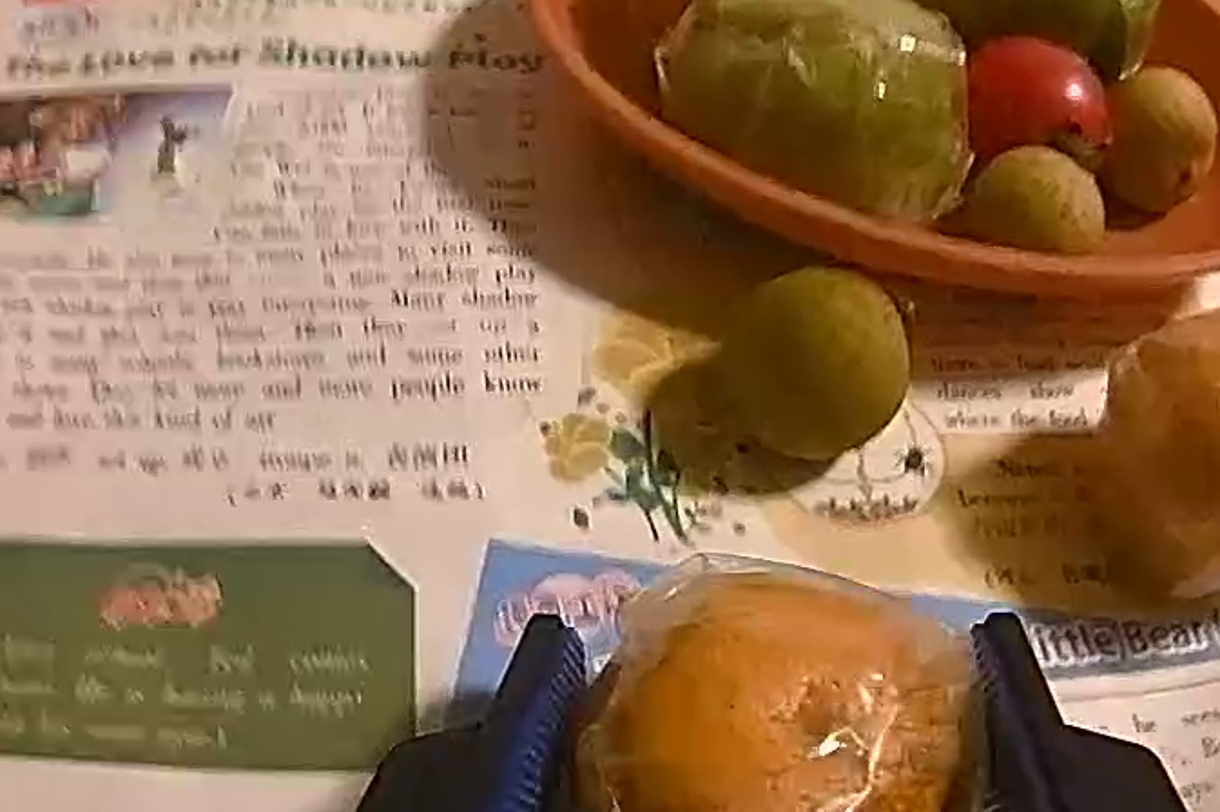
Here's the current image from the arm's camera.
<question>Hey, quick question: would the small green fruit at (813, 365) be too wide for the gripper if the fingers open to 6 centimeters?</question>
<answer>Nope.</answer>
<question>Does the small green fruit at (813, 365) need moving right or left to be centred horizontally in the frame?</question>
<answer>left</answer>
